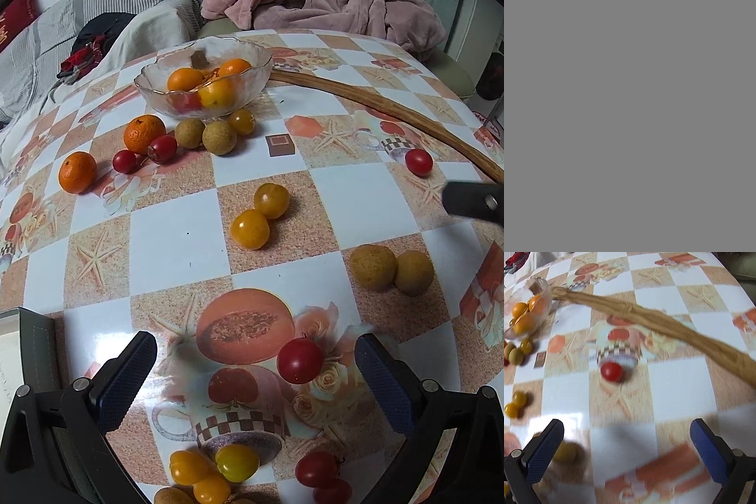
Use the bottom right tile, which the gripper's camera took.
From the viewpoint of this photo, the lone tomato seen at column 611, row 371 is 15 cm away.
